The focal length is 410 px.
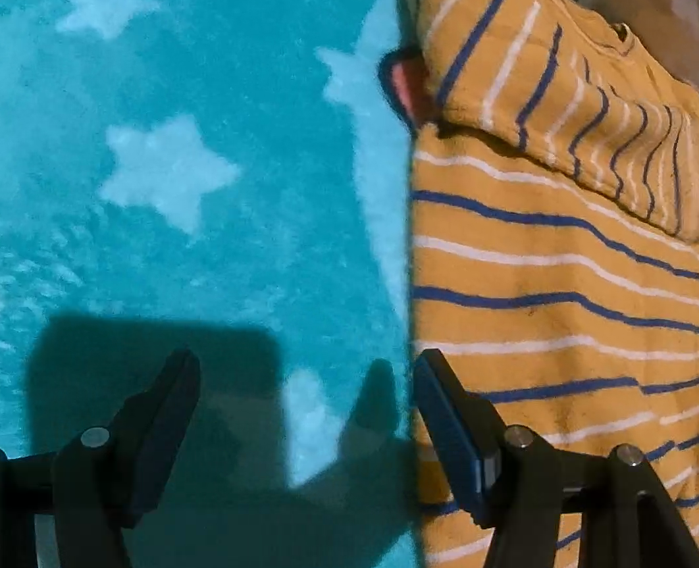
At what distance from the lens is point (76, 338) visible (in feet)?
0.387

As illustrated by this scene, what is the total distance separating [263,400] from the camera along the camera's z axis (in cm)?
13.3

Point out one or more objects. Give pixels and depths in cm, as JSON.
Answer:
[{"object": "teal star blanket", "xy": [114, 176], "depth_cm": 13.4}]

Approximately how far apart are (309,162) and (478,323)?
0.096 meters

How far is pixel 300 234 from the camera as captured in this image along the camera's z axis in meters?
0.152

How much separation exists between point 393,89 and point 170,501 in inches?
8.02

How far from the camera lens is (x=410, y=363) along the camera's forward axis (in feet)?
0.497

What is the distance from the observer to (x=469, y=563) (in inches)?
5.01

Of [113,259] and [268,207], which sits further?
[268,207]

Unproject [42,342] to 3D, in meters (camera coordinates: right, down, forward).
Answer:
(-0.108, 0.024, 0.113)

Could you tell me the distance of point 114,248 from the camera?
129 millimetres

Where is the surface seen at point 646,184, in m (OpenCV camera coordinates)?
(0.203, -0.060, 0.213)

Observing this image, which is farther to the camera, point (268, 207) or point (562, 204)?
point (562, 204)

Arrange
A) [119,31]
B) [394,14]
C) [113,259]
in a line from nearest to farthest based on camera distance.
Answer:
[113,259] → [119,31] → [394,14]

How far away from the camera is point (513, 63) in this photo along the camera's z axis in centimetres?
16.7

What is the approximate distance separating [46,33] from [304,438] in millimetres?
232

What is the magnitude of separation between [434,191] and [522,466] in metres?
0.121

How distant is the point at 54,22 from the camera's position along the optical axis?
0.138 metres
